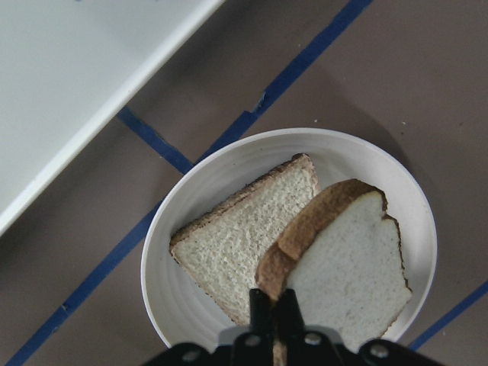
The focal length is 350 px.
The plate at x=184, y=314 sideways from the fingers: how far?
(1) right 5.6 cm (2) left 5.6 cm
(2) left 5.6 cm
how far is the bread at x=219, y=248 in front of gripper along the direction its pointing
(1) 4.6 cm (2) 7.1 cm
(2) 7.1 cm
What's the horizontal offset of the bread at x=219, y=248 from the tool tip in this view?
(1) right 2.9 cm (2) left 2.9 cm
(2) left 2.9 cm
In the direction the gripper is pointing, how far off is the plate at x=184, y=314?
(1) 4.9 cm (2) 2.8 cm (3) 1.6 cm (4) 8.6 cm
(4) 8.6 cm
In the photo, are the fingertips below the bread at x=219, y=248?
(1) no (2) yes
(2) yes
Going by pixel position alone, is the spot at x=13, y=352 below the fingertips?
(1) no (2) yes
(2) yes
